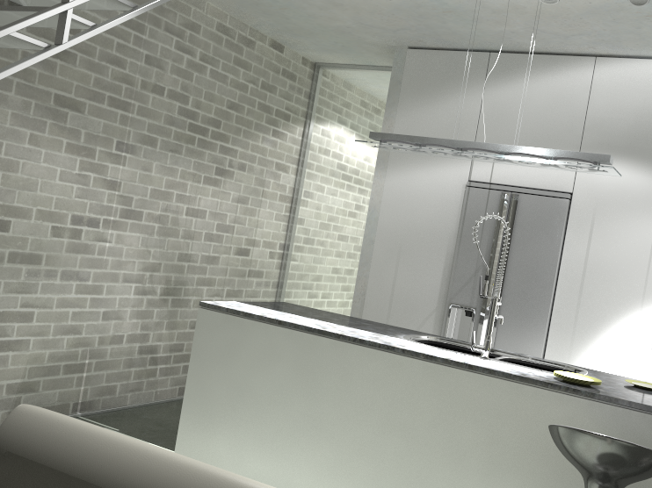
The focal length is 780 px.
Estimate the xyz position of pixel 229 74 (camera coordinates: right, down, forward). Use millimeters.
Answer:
(-743, -1316, 6081)

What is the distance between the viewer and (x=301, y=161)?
7121 millimetres

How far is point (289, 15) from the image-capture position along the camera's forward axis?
18.8 ft

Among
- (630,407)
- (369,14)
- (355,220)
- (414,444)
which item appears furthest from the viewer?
(355,220)

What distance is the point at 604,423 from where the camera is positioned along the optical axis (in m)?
3.30

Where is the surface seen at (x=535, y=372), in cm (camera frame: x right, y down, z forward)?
(100, 61, 368)

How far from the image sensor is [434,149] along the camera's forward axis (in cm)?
437

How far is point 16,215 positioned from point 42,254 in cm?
31

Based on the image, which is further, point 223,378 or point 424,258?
point 424,258

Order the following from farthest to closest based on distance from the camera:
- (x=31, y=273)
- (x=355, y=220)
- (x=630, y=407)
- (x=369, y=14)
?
(x=355, y=220) → (x=369, y=14) → (x=31, y=273) → (x=630, y=407)

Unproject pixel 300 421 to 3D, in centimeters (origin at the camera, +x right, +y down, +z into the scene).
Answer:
(-13, 92, 402)

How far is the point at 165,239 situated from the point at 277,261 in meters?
1.55

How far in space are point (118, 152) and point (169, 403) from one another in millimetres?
1985

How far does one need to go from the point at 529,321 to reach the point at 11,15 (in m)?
3.67

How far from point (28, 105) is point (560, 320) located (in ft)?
11.9

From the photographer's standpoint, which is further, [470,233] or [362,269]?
[362,269]

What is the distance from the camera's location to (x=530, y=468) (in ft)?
11.3

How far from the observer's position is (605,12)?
4452 millimetres

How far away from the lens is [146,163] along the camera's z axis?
544cm

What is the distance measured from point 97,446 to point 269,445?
1.72 meters

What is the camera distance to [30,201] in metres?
4.65

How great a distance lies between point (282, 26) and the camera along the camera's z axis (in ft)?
19.9
